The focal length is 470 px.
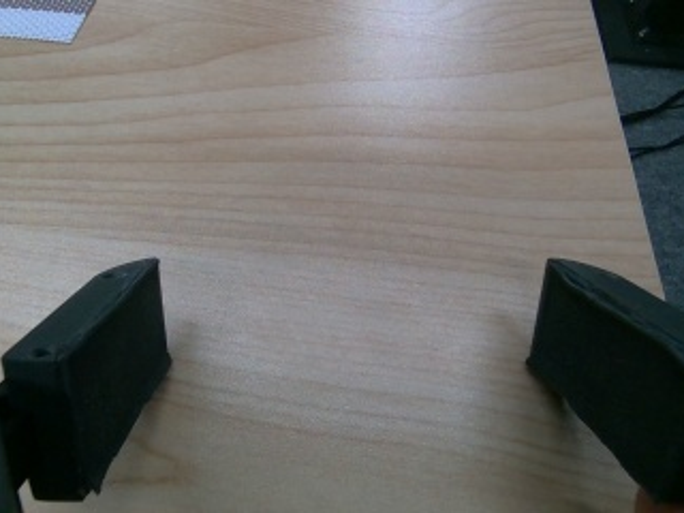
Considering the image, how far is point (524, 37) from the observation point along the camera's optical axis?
15.7 cm

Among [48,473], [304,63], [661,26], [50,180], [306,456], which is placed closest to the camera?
[48,473]

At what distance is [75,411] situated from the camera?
5.9 cm

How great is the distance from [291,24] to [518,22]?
77 mm

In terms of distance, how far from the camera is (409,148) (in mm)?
132

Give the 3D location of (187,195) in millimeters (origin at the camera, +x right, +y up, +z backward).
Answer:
(-41, 16, -120)

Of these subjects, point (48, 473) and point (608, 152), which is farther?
point (608, 152)

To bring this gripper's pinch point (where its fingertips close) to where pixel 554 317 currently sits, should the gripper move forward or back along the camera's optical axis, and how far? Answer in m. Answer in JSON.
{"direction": "back", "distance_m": 0.029}

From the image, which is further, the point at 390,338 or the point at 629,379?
the point at 390,338

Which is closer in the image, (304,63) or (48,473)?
(48,473)

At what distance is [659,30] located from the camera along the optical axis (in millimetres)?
1214

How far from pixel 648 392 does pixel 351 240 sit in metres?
0.068

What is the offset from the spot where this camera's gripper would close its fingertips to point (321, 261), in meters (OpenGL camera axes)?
(-0.006, 0.005, 0.000)

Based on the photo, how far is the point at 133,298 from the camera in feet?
0.243

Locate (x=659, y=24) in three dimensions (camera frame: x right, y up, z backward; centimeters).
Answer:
(80.1, 58.9, -122.6)

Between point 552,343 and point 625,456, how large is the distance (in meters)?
0.020

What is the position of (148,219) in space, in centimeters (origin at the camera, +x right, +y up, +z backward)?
(-5.0, 1.0, -11.6)

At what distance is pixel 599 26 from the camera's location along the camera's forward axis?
4.001ft

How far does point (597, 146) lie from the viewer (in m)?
0.135

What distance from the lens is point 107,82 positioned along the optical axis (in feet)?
0.455

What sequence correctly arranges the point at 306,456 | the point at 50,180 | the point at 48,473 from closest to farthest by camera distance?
1. the point at 48,473
2. the point at 306,456
3. the point at 50,180

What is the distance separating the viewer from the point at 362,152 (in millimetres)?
130

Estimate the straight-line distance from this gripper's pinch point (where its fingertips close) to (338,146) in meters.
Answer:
0.042

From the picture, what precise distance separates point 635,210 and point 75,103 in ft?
0.525

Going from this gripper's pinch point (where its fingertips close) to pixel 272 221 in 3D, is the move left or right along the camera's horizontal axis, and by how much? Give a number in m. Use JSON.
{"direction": "left", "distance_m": 0.019}

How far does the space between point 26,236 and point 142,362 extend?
2.44 inches
